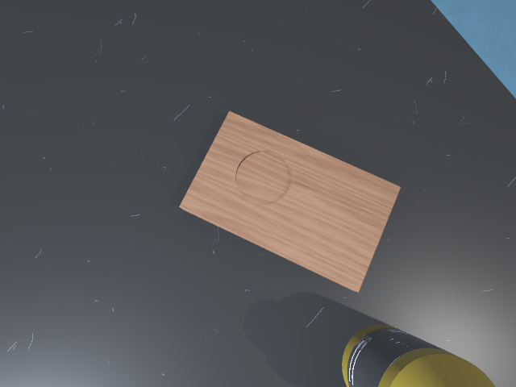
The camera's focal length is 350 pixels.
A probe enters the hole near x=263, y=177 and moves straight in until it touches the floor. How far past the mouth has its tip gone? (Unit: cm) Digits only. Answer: 0.4
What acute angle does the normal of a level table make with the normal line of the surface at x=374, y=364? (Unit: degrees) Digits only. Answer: 90
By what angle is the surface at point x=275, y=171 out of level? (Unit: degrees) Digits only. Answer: 0
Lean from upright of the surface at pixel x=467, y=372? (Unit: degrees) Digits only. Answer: 33
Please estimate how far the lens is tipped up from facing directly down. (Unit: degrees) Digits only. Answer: 11
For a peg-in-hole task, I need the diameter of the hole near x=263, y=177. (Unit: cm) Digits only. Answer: 4.2
